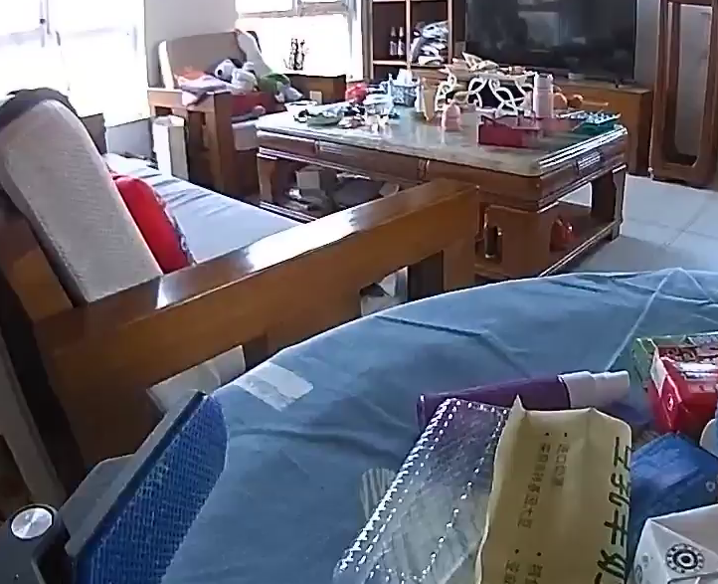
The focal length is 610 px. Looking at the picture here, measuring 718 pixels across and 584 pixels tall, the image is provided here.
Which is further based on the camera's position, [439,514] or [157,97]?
[157,97]

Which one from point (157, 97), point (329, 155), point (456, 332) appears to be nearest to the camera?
point (456, 332)

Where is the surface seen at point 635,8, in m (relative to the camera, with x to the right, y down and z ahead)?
(1.659, -1.735, 3.211)

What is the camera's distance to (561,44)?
11.840 feet

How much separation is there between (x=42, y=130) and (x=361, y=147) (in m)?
1.637

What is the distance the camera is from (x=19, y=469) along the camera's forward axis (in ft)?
3.457

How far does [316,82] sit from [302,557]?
11.509ft

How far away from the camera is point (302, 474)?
0.939 feet

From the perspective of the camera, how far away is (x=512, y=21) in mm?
3806

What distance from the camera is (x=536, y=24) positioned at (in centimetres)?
369.2

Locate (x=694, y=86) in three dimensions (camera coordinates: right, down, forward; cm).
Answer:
(198.4, -121.9, 313.9)

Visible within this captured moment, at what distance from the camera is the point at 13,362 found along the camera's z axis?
987 mm

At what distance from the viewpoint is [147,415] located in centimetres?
88.5

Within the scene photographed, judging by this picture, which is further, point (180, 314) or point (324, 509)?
point (180, 314)

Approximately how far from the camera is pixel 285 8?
409.9 centimetres

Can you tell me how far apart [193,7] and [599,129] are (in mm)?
2704

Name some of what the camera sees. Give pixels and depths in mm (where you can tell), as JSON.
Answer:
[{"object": "clear plastic tray", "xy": [415, 542]}, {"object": "purple tube", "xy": [514, 394]}, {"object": "round table", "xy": [306, 454], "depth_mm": 297}, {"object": "beige wrapper", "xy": [553, 563], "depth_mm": 183}]

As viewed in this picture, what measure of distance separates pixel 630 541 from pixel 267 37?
4.335m
